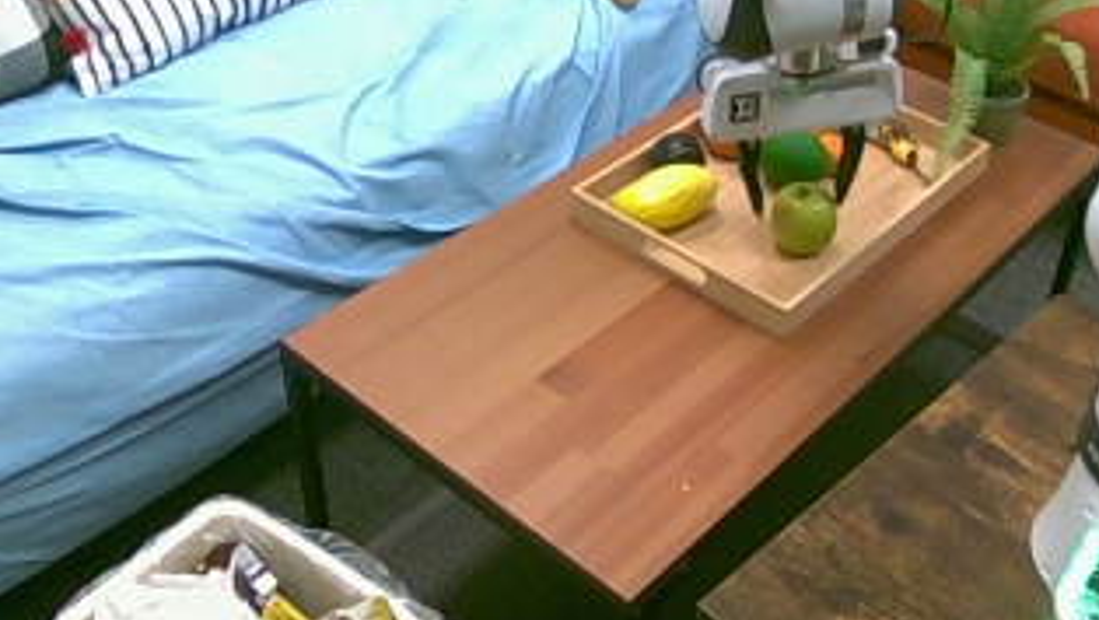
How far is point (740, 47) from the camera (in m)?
1.188
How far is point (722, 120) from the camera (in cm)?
135.5
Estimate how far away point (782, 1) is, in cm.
116.0
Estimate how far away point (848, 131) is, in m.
1.391
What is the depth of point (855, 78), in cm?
135.9
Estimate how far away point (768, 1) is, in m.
1.154
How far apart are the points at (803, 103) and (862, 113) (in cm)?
6.4
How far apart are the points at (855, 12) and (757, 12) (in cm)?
9.5
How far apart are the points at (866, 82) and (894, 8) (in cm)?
17.1
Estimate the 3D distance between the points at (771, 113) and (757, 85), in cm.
3.4
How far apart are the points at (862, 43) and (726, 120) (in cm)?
14.8
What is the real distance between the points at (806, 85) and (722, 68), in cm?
8.6
